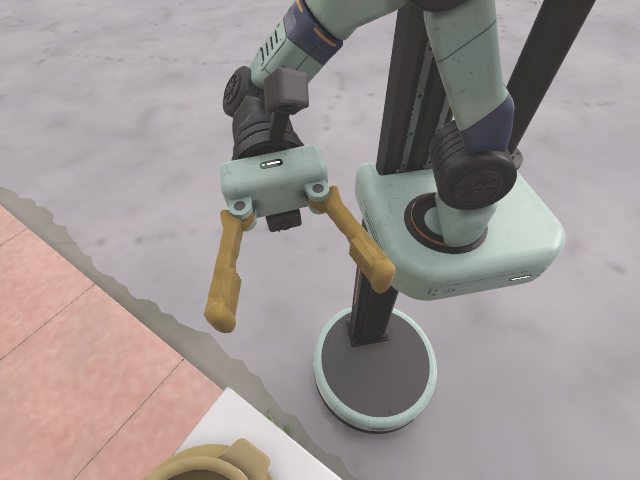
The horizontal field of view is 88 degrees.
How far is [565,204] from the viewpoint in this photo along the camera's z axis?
5.968 ft

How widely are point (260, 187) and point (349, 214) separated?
7.4cm

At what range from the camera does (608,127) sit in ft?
7.341

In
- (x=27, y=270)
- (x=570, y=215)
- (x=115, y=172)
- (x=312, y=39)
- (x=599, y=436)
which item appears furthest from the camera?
(x=115, y=172)

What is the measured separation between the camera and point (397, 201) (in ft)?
1.660

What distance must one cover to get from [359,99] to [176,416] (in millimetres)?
2324

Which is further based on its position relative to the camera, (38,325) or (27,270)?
(27,270)

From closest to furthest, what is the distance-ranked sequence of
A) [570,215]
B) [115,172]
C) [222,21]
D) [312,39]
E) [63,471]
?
[312,39] < [63,471] < [570,215] < [115,172] < [222,21]

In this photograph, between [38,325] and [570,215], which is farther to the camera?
[570,215]

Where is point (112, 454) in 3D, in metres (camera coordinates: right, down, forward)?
(-0.688, 0.711, 1.094)

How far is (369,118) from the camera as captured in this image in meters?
2.369

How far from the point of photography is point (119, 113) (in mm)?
2486

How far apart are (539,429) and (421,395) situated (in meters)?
0.495

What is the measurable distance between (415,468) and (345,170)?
1.521m

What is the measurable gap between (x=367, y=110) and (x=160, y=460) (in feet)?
7.627

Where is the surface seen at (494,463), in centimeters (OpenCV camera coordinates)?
(58.8, 75.4, 111.2)

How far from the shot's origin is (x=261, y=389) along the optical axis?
4.171 ft

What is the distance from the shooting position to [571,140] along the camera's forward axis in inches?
85.09

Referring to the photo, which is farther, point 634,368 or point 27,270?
point 27,270

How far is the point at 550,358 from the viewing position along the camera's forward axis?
4.322ft

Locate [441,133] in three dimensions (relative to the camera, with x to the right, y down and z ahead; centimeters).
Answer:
(14.6, -12.8, 39.6)

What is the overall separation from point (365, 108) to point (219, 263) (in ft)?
8.071

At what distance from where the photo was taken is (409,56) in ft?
1.353
